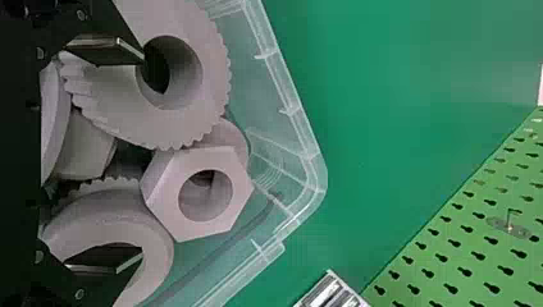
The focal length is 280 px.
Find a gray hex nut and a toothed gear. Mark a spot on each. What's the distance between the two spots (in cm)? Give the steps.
Gray hex nut: pixel (196, 209), depth ≈ 26.9 cm
Toothed gear: pixel (170, 119), depth ≈ 19.5 cm
Difference in the image plane ≈ 7.8 cm
Depth difference = 26.9 - 19.5 = 7.4 cm
Distance = √(difference in the image plane² + depth difference²) = √(7.8² + 7.4²) = 10.8 cm
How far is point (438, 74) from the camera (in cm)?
54.2
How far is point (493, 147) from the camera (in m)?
0.769
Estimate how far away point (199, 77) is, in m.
0.208
